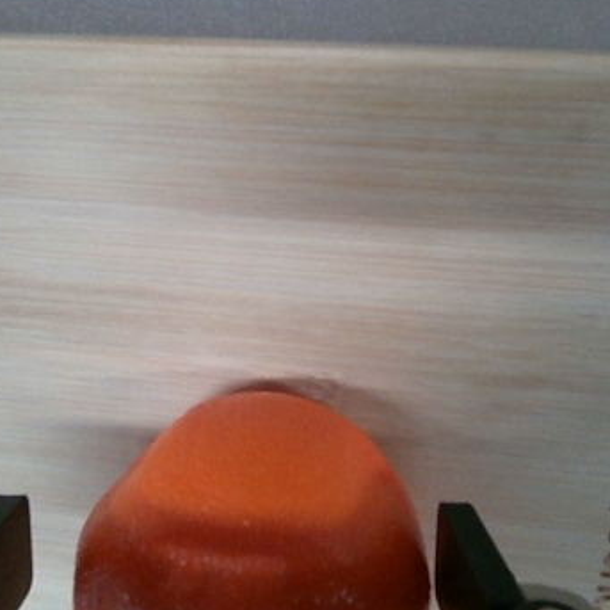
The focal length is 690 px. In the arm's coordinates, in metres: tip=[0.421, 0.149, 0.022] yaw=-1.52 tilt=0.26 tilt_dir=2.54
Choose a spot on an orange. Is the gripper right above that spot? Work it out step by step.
Orange: pixel (255, 557)
Where the gripper would land: (247, 499)
Offset right in the image ≈ 0.013 m
Offset up in the image ≈ 0.024 m, after correcting for the viewing angle (in raw pixels, the point is below the landing spot)
Image right, in the arm's axes = (cos(yaw), sin(yaw)) = (cos(-1.52), sin(-1.52)) = (0.051, -0.999)
Image up, in the arm's axes = (-sin(yaw), cos(yaw)) = (0.999, 0.051)
Move = offset right × image right + offset up × image up = 0.013 × (0.051, -0.999) + 0.024 × (0.999, 0.051) = (0.025, -0.012) m
New position = tip + move = (0.421, 0.149) + (0.025, -0.012) = (0.446, 0.137) m
Length of the move = √(0.025² + (-0.012)²) = 0.028 m
Lined up (within 0.02 m)? 0.028 ≥ 0.02, so no
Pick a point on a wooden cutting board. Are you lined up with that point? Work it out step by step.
Wooden cutting board: pixel (543, 264)
Where the gripper would land: (247, 499)
Offset right in the image ≈ 0.068 m
Offset up in the image ≈ 0.066 m
Image right, in the arm's axes = (cos(yaw), sin(yaw)) = (cos(-1.52), sin(-1.52)) = (0.051, -0.999)
Image up, in the arm's axes = (-sin(yaw), cos(yaw)) = (0.999, 0.051)
Move = offset right × image right + offset up × image up = 0.068 × (0.051, -0.999) + 0.066 × (0.999, 0.051) = (0.069, -0.065) m
New position = tip + move = (0.421, 0.149) + (0.069, -0.065) = (0.490, 0.084) m
Length of the move = √(0.069² + (-0.065)²) = 0.095 m
Lined up (within 0.02 m)? 0.095 ≥ 0.02, so no
